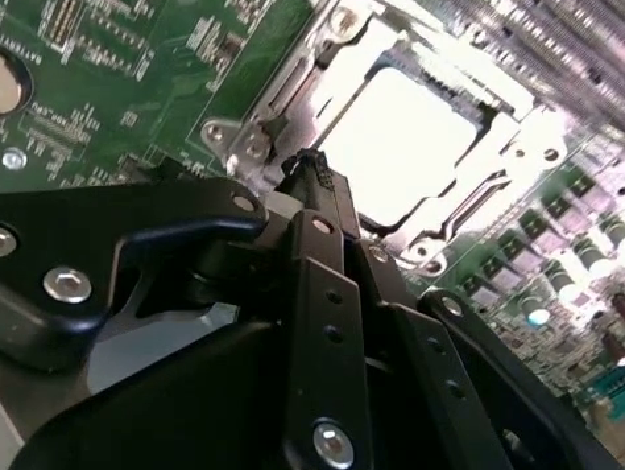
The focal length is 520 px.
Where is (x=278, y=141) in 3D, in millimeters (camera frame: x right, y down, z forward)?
(-11, -29, 163)

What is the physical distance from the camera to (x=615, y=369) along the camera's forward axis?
23.4 cm

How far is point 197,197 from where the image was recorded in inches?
4.24

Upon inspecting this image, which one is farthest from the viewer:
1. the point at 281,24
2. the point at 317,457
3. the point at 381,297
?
the point at 281,24

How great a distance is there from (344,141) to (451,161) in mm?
35

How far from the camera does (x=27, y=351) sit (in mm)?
69

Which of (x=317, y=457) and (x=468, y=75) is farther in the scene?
(x=468, y=75)

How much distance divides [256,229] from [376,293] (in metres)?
0.03

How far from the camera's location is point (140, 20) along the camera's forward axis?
0.483 feet

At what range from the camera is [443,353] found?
96mm

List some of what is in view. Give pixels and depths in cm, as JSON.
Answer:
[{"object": "motherboard socket", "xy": [459, 196], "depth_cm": 17.7}, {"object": "cpu", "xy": [406, 131], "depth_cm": 16.1}]

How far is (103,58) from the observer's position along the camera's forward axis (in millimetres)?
153

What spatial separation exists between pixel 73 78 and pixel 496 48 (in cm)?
12.8

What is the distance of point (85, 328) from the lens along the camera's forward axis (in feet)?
0.23

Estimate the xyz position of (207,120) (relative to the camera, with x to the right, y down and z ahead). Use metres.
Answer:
(-0.033, -0.036, 0.164)

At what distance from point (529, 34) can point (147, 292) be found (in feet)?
0.42

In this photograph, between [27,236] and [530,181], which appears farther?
[530,181]

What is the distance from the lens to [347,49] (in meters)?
0.15
